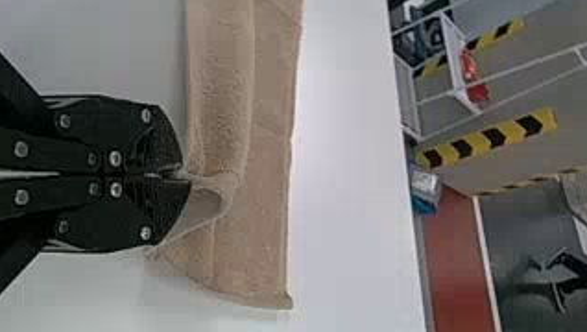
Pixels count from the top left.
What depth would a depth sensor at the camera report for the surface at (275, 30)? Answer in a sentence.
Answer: The depth is 52 centimeters.
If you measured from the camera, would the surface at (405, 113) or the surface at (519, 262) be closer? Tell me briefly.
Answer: Closer: the surface at (405, 113)
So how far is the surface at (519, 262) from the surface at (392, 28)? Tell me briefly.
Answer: Just about 228 centimeters.
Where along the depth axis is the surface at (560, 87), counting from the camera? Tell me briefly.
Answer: Close to 192 centimeters.
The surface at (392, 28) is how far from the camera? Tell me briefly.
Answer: 281 centimeters from the camera.
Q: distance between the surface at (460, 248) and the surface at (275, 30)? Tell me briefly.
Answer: Estimated: 248 centimeters.
